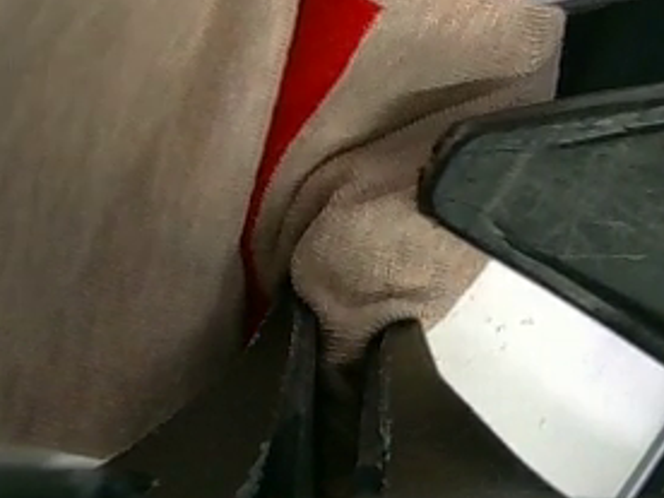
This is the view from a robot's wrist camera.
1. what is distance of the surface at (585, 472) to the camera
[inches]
16.0 inches
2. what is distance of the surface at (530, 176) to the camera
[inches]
4.6 inches
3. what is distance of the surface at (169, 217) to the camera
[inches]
5.0 inches
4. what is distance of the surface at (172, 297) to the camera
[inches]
5.1 inches
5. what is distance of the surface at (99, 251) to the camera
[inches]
4.9 inches
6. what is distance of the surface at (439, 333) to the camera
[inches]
9.2 inches
